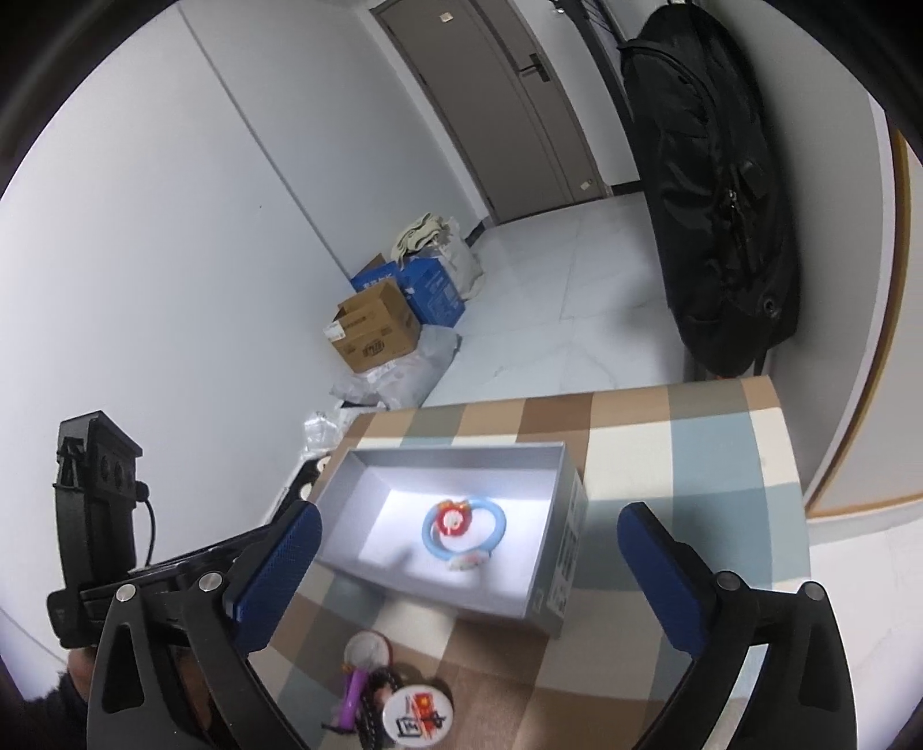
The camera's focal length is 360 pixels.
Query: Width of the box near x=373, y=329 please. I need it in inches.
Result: 11.6 inches
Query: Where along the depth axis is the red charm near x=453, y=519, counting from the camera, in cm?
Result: 24.6 centimetres
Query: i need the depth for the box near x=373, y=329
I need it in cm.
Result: 113.4 centimetres
